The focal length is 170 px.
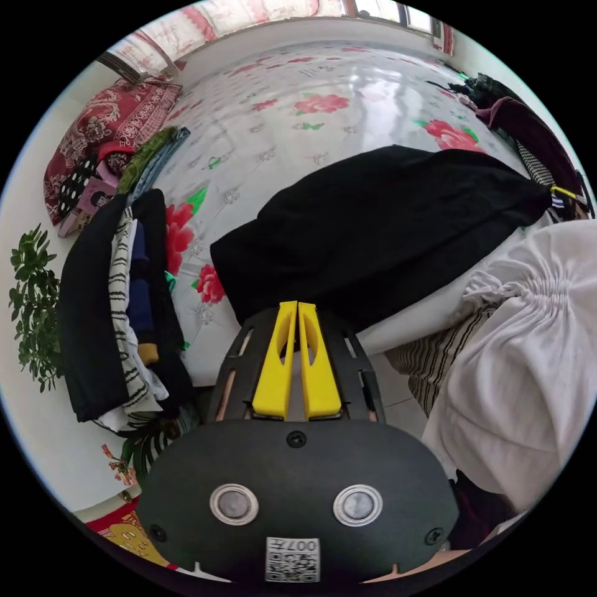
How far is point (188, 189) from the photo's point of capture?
28.5 cm

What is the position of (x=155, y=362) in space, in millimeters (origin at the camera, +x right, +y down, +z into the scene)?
(-215, 89, 195)

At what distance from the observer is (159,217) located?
250 mm

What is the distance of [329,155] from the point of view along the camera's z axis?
0.762ft

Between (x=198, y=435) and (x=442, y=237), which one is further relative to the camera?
(x=442, y=237)

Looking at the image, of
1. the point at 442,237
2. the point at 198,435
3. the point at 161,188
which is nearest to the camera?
the point at 198,435

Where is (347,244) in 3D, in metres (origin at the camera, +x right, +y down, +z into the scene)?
(0.054, -0.070, 0.199)

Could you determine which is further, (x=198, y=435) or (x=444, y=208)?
(x=444, y=208)

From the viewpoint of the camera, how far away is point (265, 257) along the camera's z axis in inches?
8.28

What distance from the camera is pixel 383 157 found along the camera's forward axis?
0.18 metres

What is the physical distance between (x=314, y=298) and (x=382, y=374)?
31.53 inches

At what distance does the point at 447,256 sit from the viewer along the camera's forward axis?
17.9cm

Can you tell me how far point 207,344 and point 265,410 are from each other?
226 millimetres

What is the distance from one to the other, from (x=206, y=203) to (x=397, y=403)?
110.4cm

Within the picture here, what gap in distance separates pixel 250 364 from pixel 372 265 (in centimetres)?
17.4

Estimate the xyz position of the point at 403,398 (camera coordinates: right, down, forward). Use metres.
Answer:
(0.536, 0.507, 0.746)

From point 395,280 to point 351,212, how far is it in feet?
0.33

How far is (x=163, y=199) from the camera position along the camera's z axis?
0.870ft

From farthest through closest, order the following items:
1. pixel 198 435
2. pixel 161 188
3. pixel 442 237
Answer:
pixel 161 188
pixel 442 237
pixel 198 435

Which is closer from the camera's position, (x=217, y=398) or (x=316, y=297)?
(x=217, y=398)

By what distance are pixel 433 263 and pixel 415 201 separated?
0.09m

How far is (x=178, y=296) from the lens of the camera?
0.871ft

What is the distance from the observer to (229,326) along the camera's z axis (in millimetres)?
235
